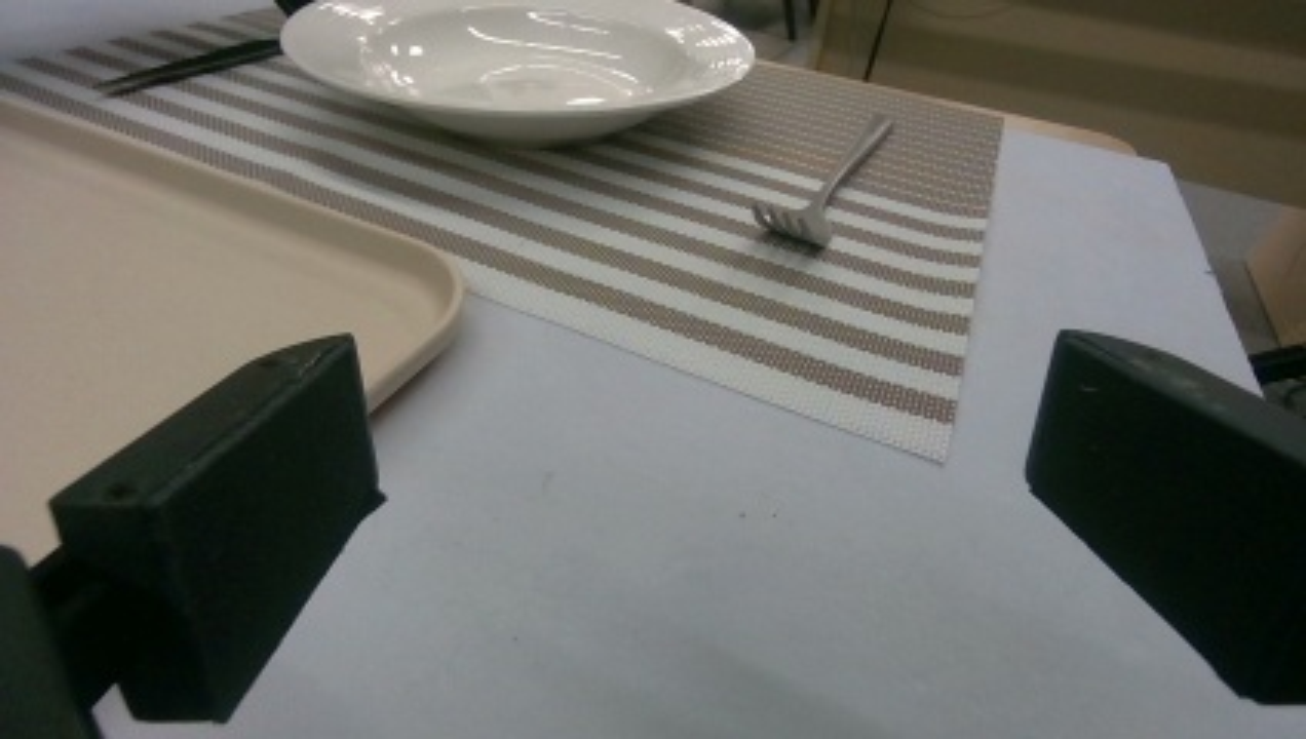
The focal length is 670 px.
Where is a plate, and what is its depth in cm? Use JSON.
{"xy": [540, 72], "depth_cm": 35.5}
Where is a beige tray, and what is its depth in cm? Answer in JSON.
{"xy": [174, 269], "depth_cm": 20.5}
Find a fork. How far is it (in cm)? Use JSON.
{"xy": [786, 220], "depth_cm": 22.4}
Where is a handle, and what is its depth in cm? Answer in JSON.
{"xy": [876, 130], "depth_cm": 34.6}
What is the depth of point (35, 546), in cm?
12.1
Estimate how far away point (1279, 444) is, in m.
0.064
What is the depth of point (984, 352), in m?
0.211
